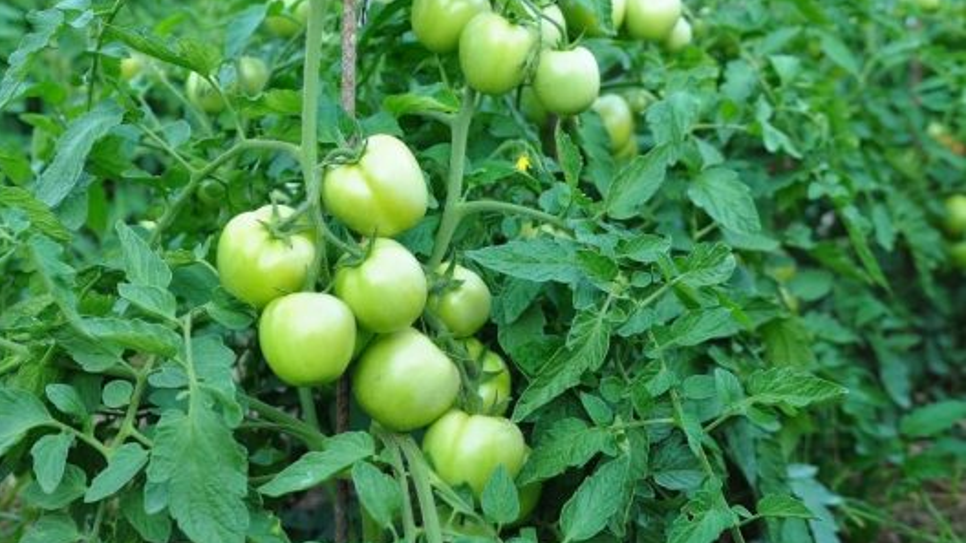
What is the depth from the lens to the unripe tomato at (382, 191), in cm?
110.2
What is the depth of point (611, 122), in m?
1.57
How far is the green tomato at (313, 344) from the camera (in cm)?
104.7
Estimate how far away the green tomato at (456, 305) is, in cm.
119.9
